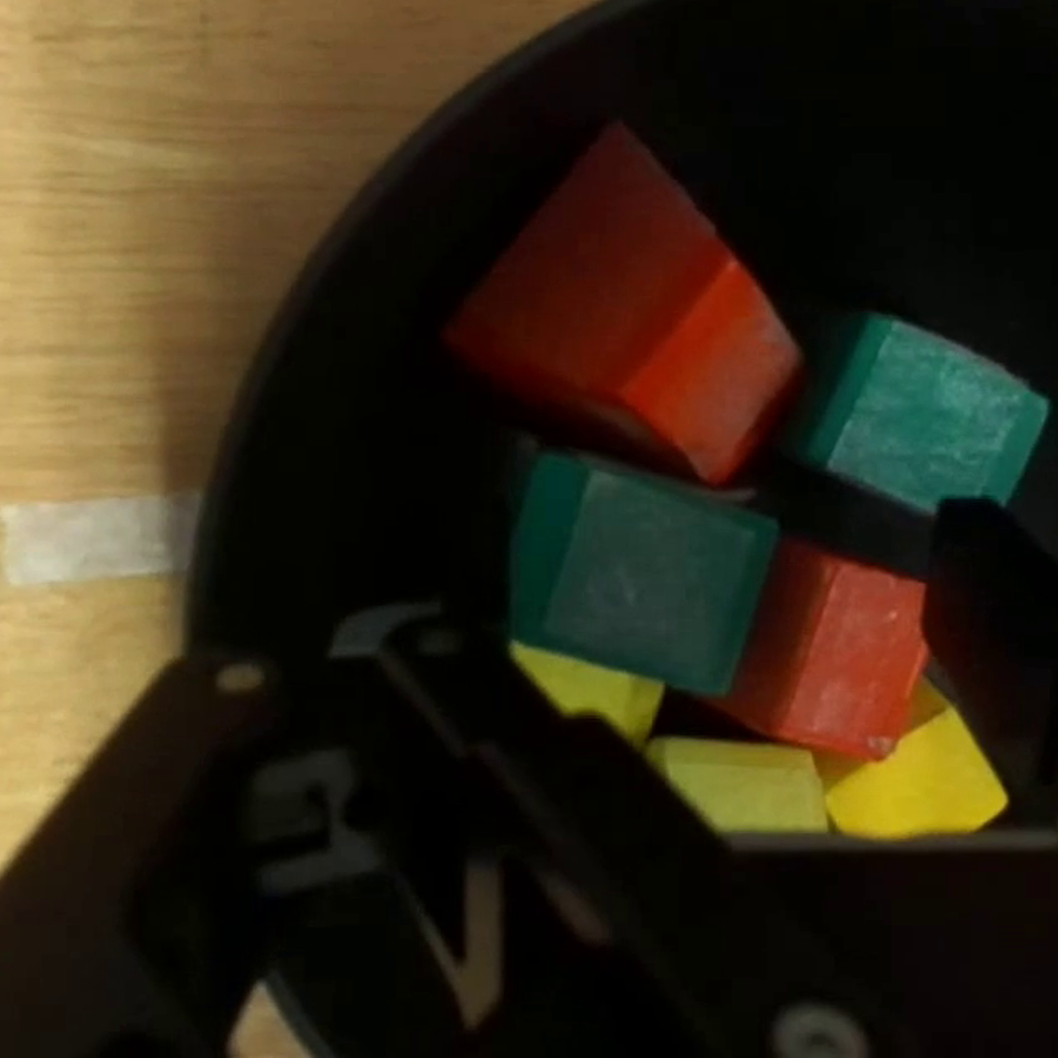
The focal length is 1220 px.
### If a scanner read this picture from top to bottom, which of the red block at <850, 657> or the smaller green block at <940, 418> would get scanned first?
The smaller green block

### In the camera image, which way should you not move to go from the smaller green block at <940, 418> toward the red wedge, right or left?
Right

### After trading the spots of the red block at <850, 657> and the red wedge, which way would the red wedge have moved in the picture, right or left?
Right

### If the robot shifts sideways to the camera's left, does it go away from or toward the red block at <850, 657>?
Away from

